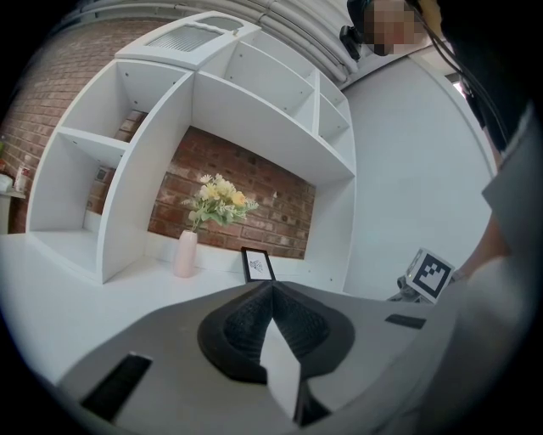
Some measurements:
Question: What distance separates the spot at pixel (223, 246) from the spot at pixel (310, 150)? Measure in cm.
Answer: 51.8 cm.

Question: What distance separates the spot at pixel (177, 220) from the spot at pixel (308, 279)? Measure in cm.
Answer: 62.8 cm.

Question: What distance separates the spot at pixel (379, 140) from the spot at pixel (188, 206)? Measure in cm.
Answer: 123.4 cm.

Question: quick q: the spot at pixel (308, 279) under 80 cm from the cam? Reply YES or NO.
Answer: YES.

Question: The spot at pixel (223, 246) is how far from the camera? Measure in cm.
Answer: 51.9 cm.

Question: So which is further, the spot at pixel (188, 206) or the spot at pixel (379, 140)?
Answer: The spot at pixel (379, 140).

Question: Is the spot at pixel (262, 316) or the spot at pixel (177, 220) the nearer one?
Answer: The spot at pixel (262, 316).

